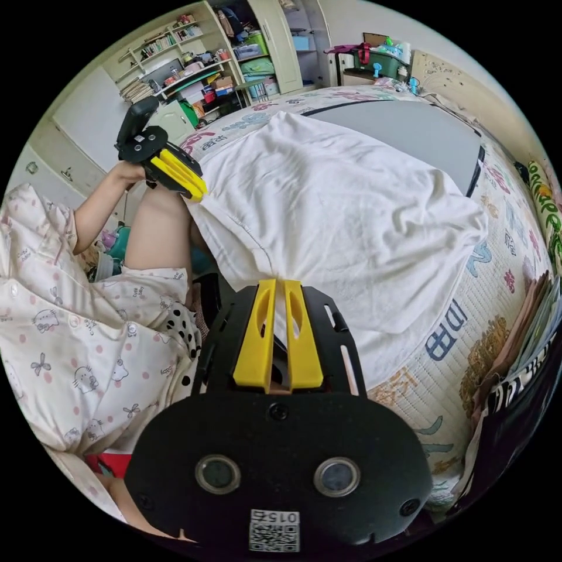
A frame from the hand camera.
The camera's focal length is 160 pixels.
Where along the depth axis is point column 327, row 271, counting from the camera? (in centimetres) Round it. 23 cm.
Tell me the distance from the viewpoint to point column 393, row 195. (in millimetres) 237 mm.
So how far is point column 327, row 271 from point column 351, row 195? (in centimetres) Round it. 15 cm.
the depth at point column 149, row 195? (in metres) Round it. 0.39 m.
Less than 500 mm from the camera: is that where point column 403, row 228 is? Yes.
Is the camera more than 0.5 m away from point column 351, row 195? No.
